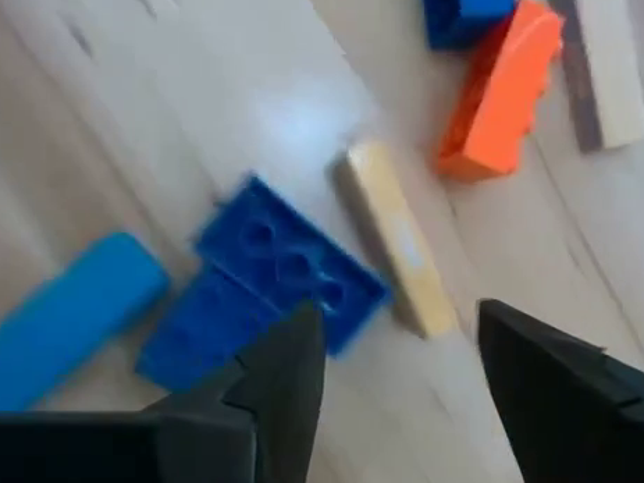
The spot at pixel 54,270 and the spot at pixel 584,387: which one is nearer to the camera? the spot at pixel 584,387
What is the distance between the camera and the spot at pixel 545,124? No need to be exact. Say it as you would aloud. nineteen centimetres
Could you estimate how far the spot at pixel 404,119 is from the camera? No need to be exact. Say it as you would aloud. eighteen centimetres
Has the spot at pixel 207,209 got more than 36 centimetres of space between it and the camera? nope
Depth estimate for the spot at pixel 164,137, please. No need to be exact. Say it as you would aloud. seventeen centimetres
